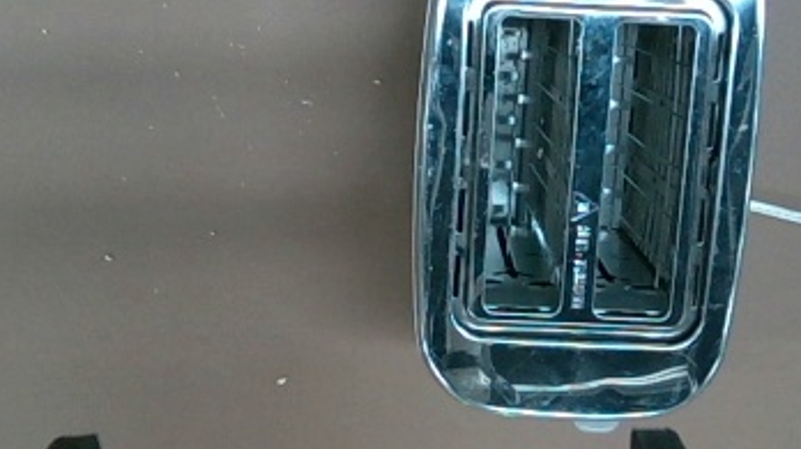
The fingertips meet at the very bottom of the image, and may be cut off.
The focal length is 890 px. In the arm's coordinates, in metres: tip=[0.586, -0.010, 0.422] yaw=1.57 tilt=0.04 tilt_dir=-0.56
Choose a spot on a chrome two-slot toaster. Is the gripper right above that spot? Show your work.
Chrome two-slot toaster: at (590, 178)
Spot straight below the gripper: (410, 168)
Gap right in the picture ≈ 0.083 m
Gap up in the picture ≈ -0.004 m
Picture right, in the arm's axes = (cos(yaw), sin(yaw)) = (cos(1.57), sin(1.57)) = (0.001, 1.000)
Picture up, in the arm's axes = (-sin(yaw), cos(yaw)) = (-1.000, 0.001)
Move = gap right * picture right + gap up * picture up = 0.083 * (0.001, 1.000) + (-0.004) * (-1.000, 0.001) = (0.004, 0.083) m
New position = tip + move = (0.586, -0.010) + (0.004, 0.083) = (0.590, 0.073) m
Length of the move = sqrt(0.004^2 + 0.083^2) = 0.083 m
Lined up (within 0.02 m)? 0.083 >= 0.02, so no
